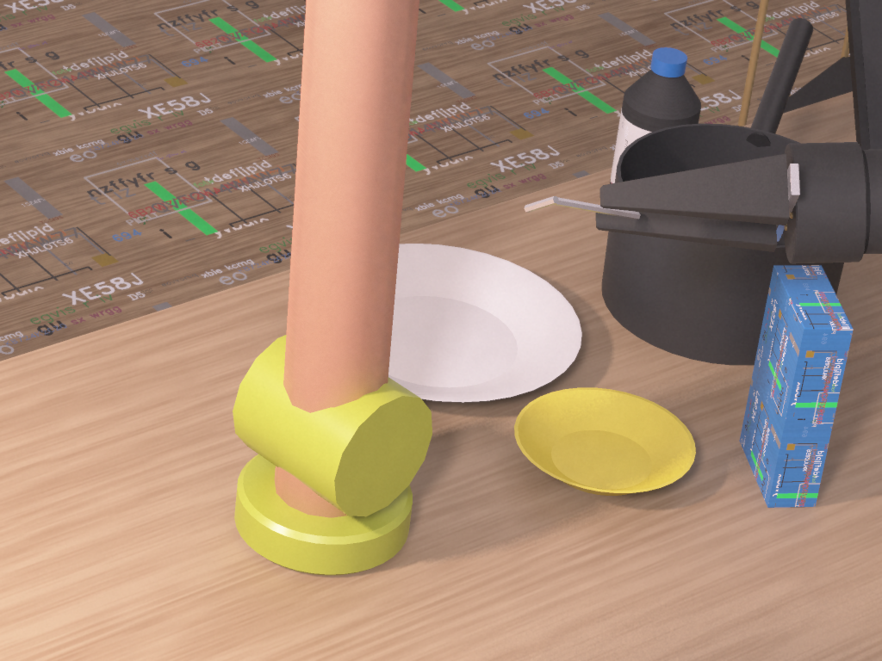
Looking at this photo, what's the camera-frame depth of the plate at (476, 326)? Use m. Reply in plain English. The plate at (476, 326) appears at a camera distance of 2.58 m.
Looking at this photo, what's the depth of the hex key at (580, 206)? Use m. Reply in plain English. The hex key at (580, 206) appears at a camera distance of 2.12 m.
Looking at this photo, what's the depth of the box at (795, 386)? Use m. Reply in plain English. The box at (795, 386) appears at a camera distance of 2.35 m.
